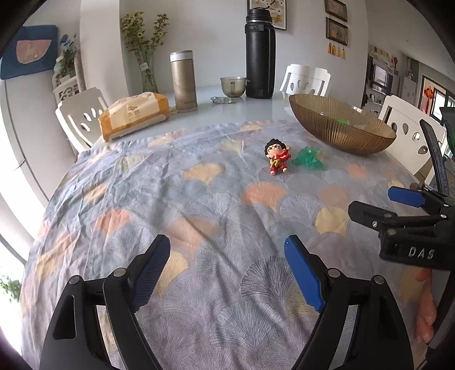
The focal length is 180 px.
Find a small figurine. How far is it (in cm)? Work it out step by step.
Position in the image: (275, 150)
Edge pixels: (268, 158), (288, 152)
Apparent size = √((288 − 268)² + (158 − 152)²) = 21 px
Physical size ≈ 3.0 cm
Distance = focal length × physical size ÷ apparent size = 180 × 3.0 ÷ 21 = 25.7 cm
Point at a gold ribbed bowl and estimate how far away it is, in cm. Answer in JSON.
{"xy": [370, 136], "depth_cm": 19.9}
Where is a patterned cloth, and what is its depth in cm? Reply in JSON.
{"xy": [226, 305], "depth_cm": 11.5}
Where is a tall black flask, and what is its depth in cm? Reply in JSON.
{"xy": [259, 84], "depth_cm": 56.2}
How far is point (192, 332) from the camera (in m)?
0.097
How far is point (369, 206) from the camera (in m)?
0.112
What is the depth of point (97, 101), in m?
0.563
